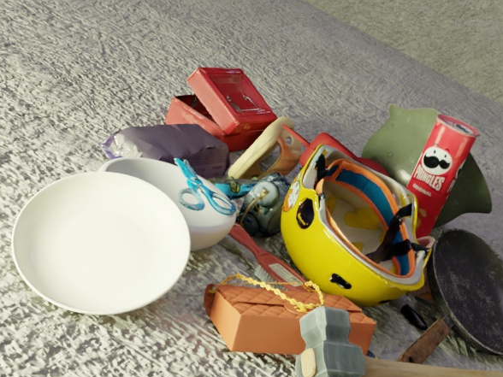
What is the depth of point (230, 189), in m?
1.138
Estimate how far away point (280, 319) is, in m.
0.881
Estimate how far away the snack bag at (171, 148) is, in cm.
118.2
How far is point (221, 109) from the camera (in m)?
1.320
